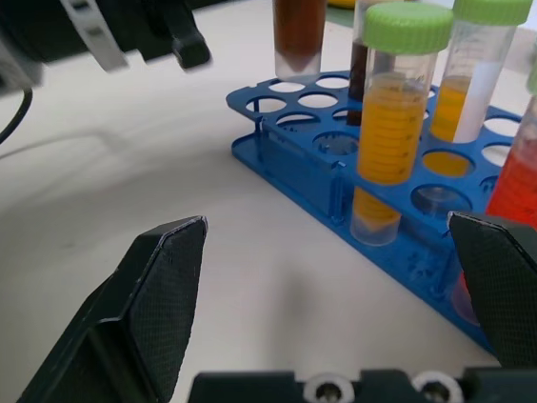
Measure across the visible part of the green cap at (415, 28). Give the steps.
True size ≈ 3.3 cm
Edge pixels: (364, 25), (450, 31)
Size in the image = sqrt((450 - 364)^2 + (31 - 25)^2) = 86 px
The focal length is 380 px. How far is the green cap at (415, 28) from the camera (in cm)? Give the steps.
Depth = focal length * true size / size in the image = 380 * 3.3 / 86 = 14.6 cm
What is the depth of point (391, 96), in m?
0.157
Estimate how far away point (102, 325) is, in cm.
5.9
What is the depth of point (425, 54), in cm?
14.5
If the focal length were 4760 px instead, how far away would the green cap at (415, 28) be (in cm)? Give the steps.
Depth = focal length * true size / size in the image = 4760 * 3.3 / 86 = 182.7 cm
